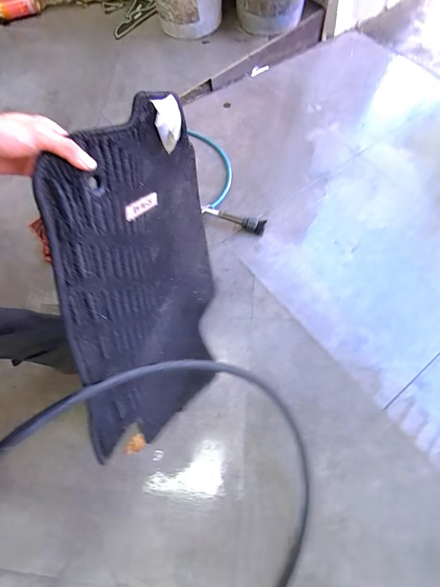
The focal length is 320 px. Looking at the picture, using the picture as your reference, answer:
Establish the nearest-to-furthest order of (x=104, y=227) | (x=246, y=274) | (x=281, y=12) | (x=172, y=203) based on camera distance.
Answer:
1. (x=104, y=227)
2. (x=172, y=203)
3. (x=246, y=274)
4. (x=281, y=12)

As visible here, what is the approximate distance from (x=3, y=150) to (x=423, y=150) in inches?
51.25

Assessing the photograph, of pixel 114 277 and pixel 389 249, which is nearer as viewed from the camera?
pixel 114 277

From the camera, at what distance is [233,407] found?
76.7cm

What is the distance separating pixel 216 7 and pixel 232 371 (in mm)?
1425

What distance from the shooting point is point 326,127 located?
1.156 metres

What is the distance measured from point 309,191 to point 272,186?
4.95 inches

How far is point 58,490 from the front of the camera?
2.427 feet

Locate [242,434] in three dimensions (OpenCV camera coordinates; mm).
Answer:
(52, 332, 747)

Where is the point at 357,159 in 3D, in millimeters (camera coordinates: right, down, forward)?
(478, -464, 1098)

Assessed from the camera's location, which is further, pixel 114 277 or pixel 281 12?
pixel 281 12

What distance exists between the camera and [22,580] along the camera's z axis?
0.690 meters

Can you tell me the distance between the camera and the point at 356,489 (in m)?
0.685

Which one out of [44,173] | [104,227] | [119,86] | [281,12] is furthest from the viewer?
[119,86]

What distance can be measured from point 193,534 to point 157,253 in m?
0.609

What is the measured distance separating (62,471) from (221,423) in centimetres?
39.2

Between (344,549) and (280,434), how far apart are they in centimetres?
24.3

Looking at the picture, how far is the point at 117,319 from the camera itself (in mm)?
488

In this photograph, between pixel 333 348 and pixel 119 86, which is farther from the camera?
pixel 119 86

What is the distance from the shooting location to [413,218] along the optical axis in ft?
3.270

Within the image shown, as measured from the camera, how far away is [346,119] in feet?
3.885

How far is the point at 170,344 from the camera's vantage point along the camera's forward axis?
0.697 m

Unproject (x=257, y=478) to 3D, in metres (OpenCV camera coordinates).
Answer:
(0.085, 0.414, 0.708)
